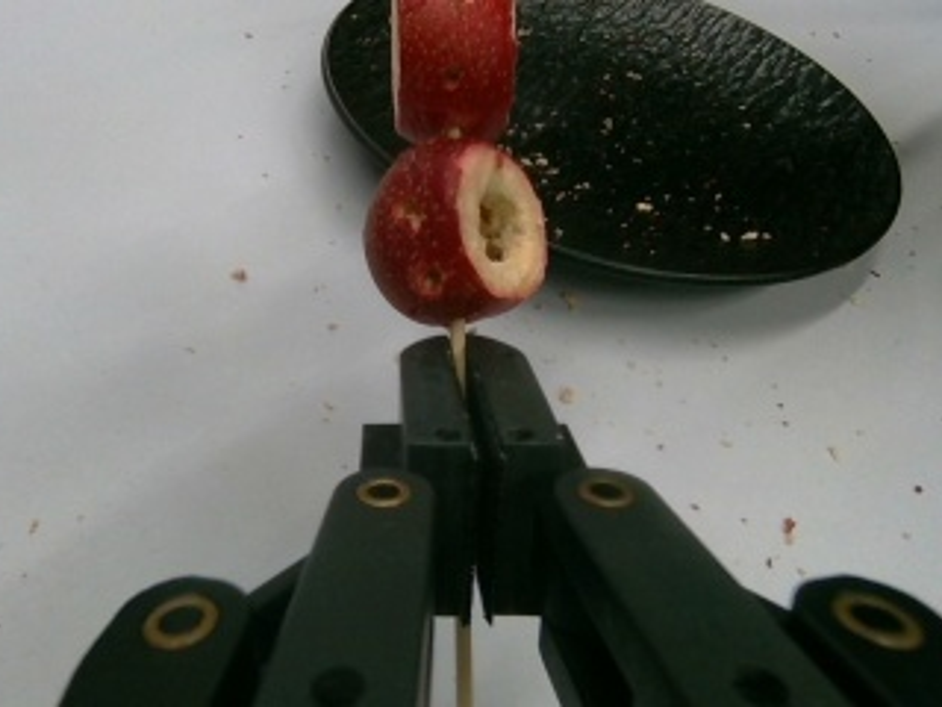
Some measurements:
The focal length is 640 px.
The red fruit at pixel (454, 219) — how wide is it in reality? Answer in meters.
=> 0.024 meters
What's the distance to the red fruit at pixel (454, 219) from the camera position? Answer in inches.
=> It's roughly 3.0 inches from the lens.
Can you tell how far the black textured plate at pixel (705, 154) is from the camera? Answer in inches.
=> 9.3 inches.
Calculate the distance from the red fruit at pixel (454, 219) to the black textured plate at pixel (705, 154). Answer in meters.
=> They're about 0.202 meters apart.
